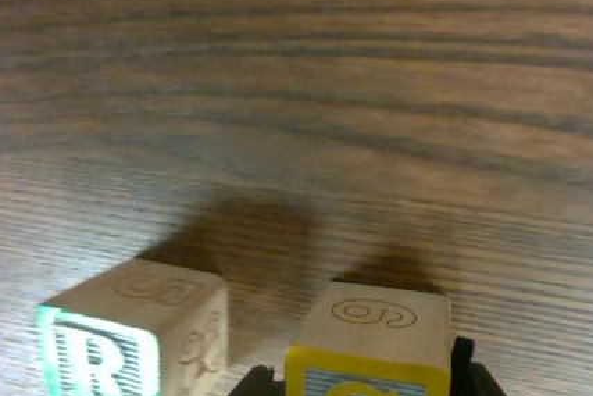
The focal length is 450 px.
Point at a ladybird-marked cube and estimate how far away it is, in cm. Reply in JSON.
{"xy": [132, 327], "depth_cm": 9.3}
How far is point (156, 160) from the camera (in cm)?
11.5
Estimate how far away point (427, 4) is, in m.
0.091
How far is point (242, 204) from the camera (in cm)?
11.2
